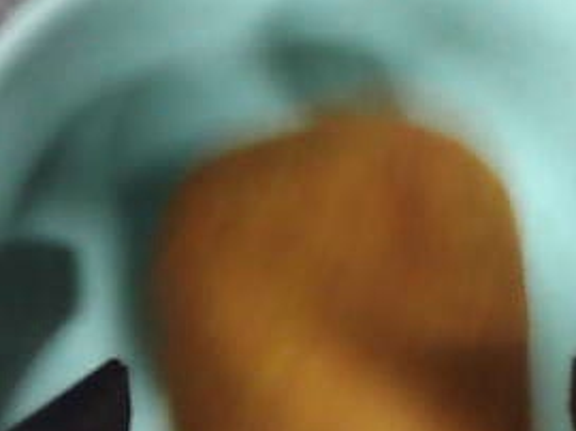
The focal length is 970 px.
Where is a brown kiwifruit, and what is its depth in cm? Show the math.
Pixel: (344, 355)
Edge pixels: (164, 389), (527, 349)
Span in pixels = √((527 − 164)² + (389 − 349)²) = 365 px
Actual span ≈ 4.3 cm
Depth = focal length × actual span / span in pixels = 970 × 4.3 / 365 = 11.4 cm
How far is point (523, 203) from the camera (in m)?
0.155
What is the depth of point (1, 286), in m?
0.125
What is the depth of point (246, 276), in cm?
10.9
